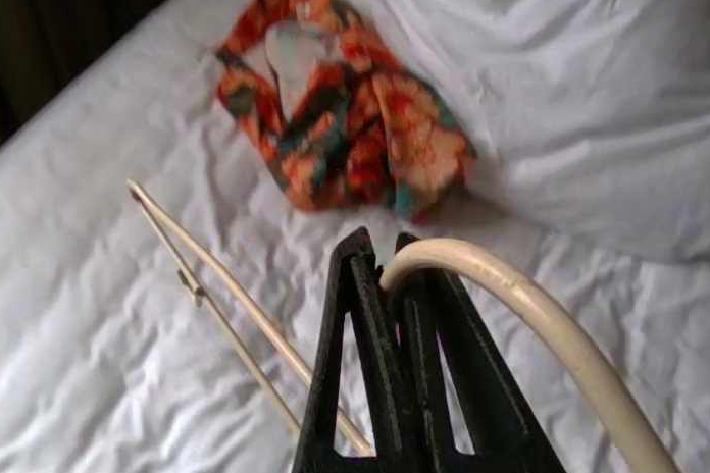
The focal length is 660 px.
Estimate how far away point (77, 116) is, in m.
0.899
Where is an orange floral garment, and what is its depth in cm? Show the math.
Pixel: (366, 145)
Edges: (273, 174), (393, 56)
Span in pixels = √((393 − 273)² + (174 − 56)²) = 168 px
Actual span ≈ 22.1 cm
Depth = focal length × actual span ÷ span in pixels = 660 × 22.1 ÷ 168 = 86.8 cm
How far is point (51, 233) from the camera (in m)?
0.781
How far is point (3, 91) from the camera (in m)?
1.496
